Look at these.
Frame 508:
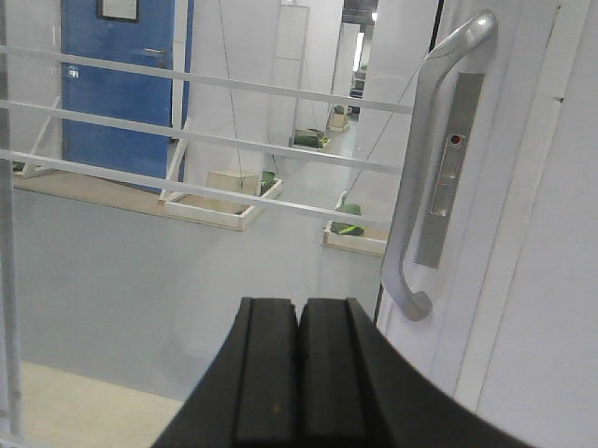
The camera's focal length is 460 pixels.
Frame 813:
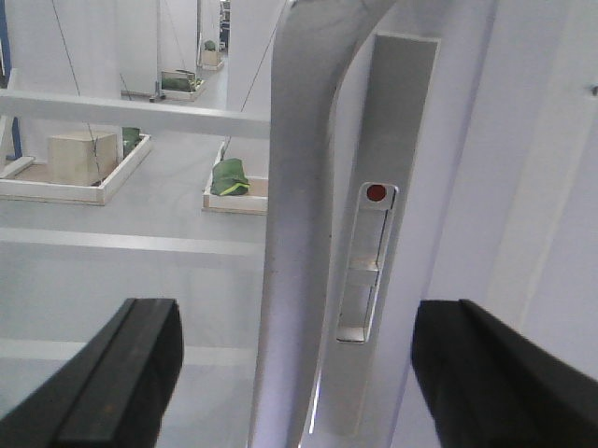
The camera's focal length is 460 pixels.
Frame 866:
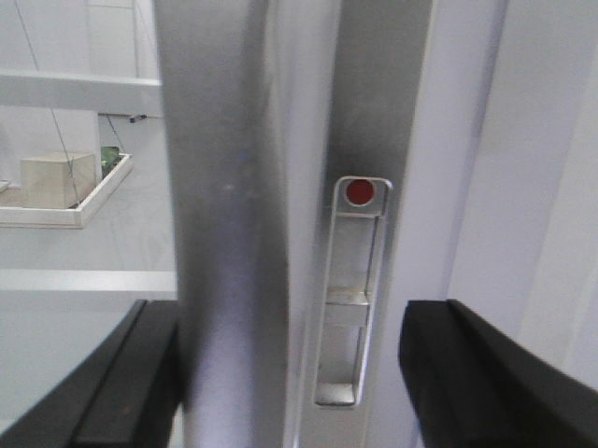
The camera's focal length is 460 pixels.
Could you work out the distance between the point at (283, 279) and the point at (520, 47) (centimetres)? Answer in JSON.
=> {"result_cm": 18.7}
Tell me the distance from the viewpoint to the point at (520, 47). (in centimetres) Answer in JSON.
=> {"result_cm": 21.3}
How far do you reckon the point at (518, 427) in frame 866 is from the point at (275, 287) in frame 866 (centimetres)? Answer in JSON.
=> {"result_cm": 4.4}
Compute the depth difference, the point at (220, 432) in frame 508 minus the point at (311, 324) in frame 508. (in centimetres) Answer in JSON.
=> {"result_cm": -3.0}
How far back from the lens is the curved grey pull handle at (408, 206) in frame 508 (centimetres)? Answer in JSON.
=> {"result_cm": 46.8}
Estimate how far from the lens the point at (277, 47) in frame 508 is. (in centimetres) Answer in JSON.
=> {"result_cm": 51.1}
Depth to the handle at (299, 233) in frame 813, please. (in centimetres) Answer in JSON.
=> {"result_cm": 16.6}
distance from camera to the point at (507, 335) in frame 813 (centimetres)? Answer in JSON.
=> {"result_cm": 9.6}
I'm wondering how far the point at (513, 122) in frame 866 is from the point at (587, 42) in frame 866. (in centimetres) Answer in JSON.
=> {"result_cm": 4.5}
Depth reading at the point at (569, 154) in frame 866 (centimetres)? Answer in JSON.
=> {"result_cm": 21.2}
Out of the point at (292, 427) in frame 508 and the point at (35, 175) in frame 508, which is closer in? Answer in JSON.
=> {"result": "point at (292, 427) in frame 508"}
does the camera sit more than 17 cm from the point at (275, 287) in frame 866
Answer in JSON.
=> {"result": false}
